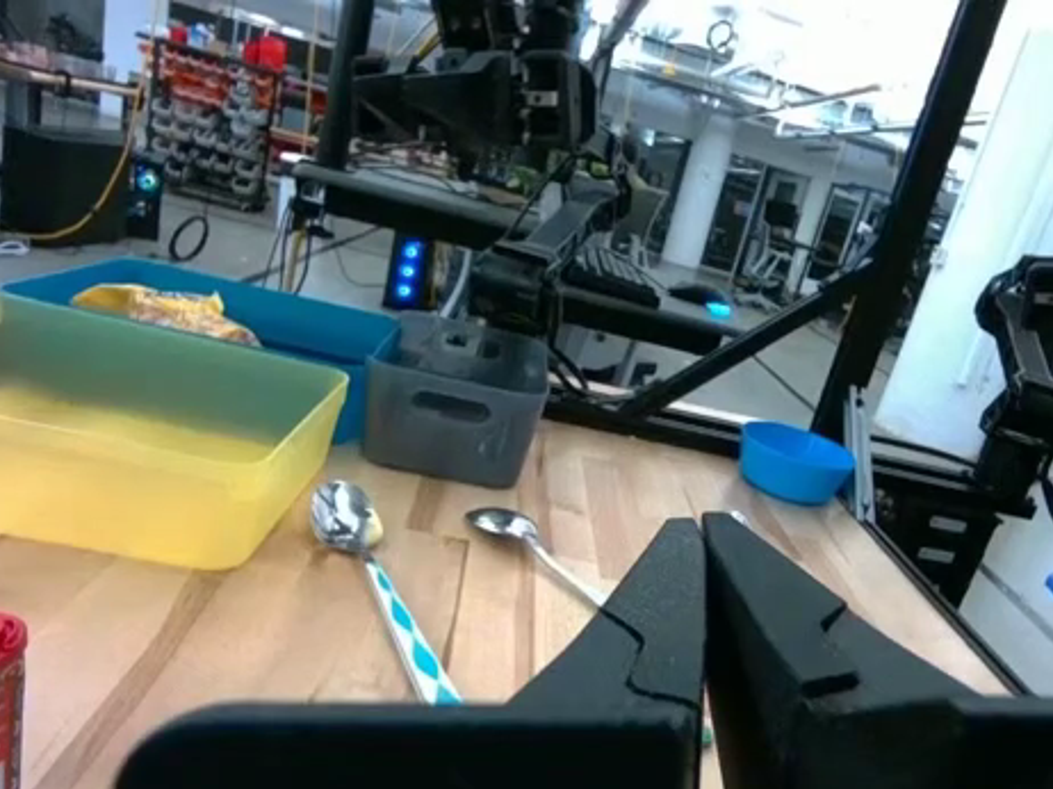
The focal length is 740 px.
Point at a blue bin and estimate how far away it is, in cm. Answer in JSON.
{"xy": [798, 475], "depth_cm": 70.1}
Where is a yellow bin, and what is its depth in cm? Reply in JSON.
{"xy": [69, 464], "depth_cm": 35.6}
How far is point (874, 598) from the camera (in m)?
0.563
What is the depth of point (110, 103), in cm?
387.5
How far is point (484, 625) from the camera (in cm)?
40.6
